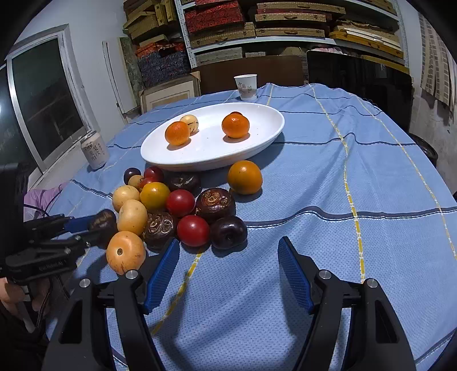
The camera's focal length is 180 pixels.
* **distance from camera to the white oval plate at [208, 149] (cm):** 27.9
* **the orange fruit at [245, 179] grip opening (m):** 0.038
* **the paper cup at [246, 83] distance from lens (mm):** 461
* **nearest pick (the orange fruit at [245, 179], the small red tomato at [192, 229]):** small red tomato
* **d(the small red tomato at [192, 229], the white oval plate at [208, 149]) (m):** 0.166
